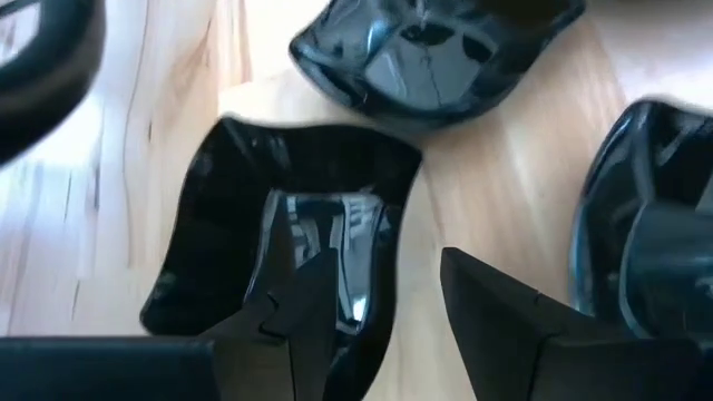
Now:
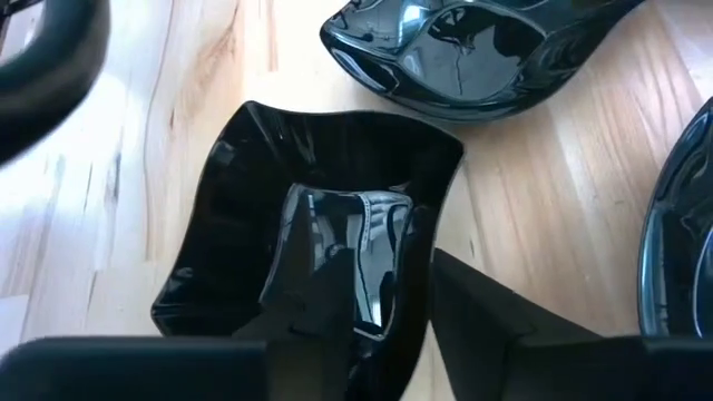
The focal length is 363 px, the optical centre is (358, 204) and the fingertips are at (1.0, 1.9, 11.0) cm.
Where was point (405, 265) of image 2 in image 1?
[378, 261]
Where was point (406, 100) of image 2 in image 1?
[373, 109]
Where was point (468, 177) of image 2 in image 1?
[429, 180]
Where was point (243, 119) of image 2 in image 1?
[220, 134]
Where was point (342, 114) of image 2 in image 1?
[312, 127]
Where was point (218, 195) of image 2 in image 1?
[200, 204]
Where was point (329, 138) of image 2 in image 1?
[302, 149]
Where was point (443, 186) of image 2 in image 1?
[406, 189]
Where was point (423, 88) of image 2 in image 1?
[389, 98]
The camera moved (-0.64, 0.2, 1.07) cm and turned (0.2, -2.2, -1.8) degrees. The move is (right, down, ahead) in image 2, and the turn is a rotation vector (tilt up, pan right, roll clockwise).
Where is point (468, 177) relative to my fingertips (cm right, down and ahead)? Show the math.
Match in image 1: (429, 180)
Lens distortion: small
With the camera's turn undone = (429, 180) rotated by (-0.2, 2.2, 1.8) degrees = (444, 184)
Disparity in x = 444 - 468 = -24 px
Pixels from centre = 444 - 358 = 86 px
Depth = (focal length * move right - pixels from centre * move ahead) / disparity = (363 * (-0.64) - 86 * 1.07) / (-24) = (-232.32 - 92.02) / (-24) = -324.34 / (-24) = 13.5 cm
Right of the camera = (x - centre x) * depth / focal length = (468 - 358) * 13.5 / 363 = 4.1 cm
Down from the camera = (y - centre y) * depth / focal length = (177 - 204) * 13.5 / 363 = -1.0 cm
Offset = (right, down, depth) - fingertips = (4.1, -1.0, 13.5) - (1.0, 1.9, 11.0) = (3.1, -2.9, 2.5) cm
If I closed now, would that point be between the fingertips? no
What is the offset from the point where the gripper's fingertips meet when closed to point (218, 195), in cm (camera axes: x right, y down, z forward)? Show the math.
Match in image 1: (200, 204)
Lens distortion: small
With the camera's turn undone = (200, 204) rotated by (-0.2, 2.2, 1.8) degrees = (216, 201)
Disparity in y = 201 - 195 = 6 px, too small to triangulate
Depth by eye ≈ 13.4 cm
Right of the camera = (x - centre x) * depth / focal length = (218 - 358) * 13.4 / 363 = -5.2 cm
Down from the camera = (y - centre y) * depth / focal length = (195 - 204) * 13.4 / 363 = -0.3 cm
Offset = (right, down, depth) - fingertips = (-5.2, -0.3, 13.4) - (1.0, 1.9, 11.0) = (-6.2, -2.2, 2.4) cm
If I closed now, would that point be between the fingertips? no
